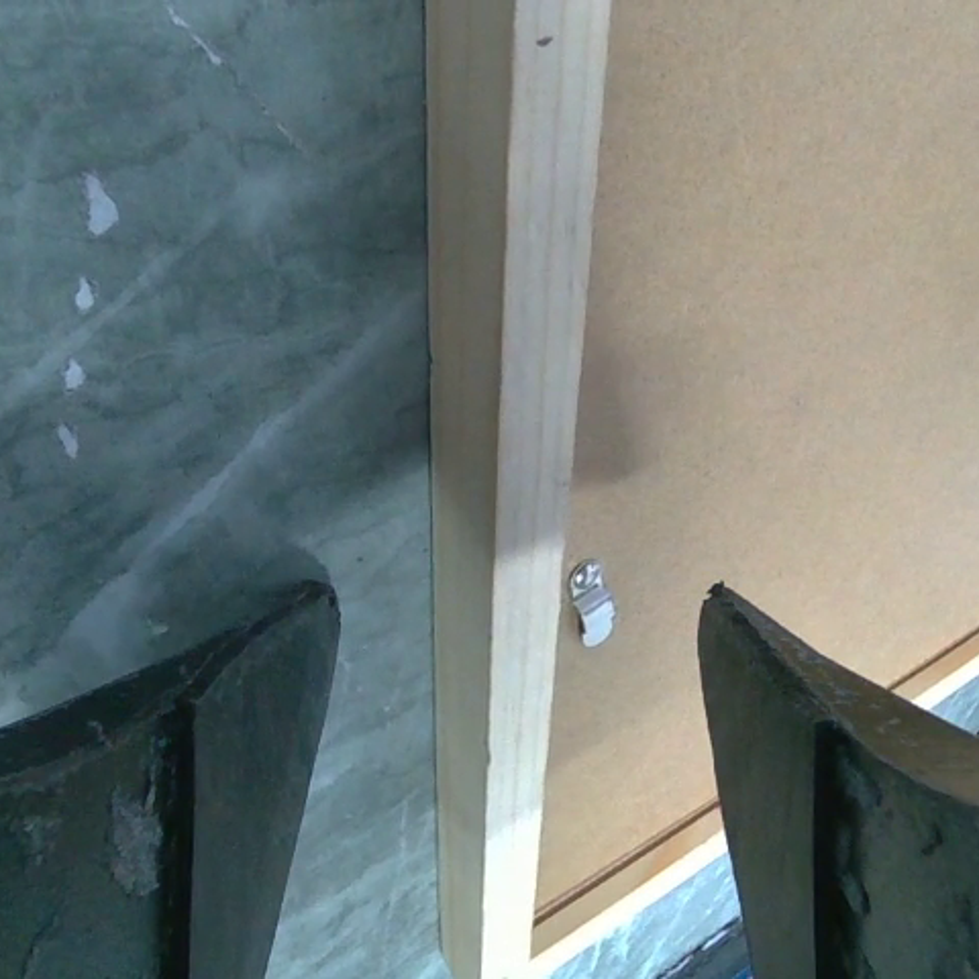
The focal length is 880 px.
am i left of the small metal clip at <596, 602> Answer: Yes
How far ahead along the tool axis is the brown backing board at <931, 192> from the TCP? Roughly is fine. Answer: About 9 centimeters, forward only.
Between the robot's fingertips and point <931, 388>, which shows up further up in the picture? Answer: In the picture, point <931, 388> appears further up.
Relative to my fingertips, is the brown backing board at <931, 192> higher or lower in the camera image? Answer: The brown backing board at <931, 192> is higher in the camera image.
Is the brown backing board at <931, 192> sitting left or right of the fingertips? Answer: Right.
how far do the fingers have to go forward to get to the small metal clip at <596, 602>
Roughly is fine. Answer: 2 centimeters ahead.
